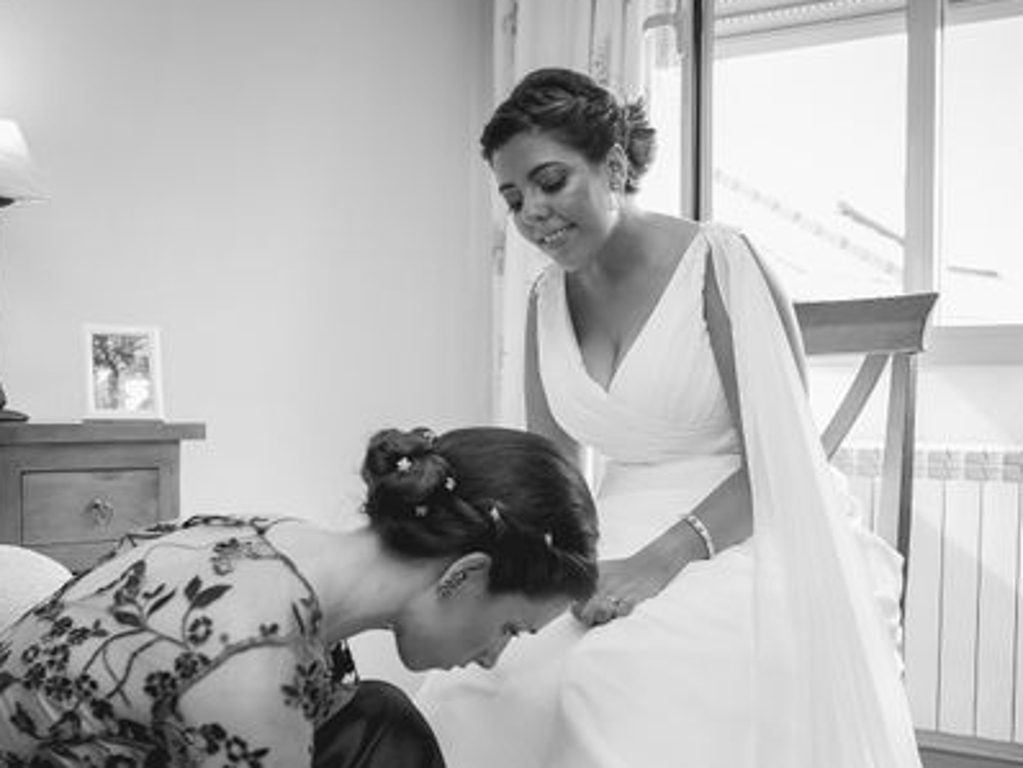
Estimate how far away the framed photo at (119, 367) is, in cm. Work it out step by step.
Opposite edges: (123, 326), (123, 419)
True size: about 20.4 cm
Size in pixels = 419 - 326 = 93 px
Focal length: about 1530 px
Distance = focal length * true size / size in pixels = 1530 * 20.4 / 93 = 335.6 cm
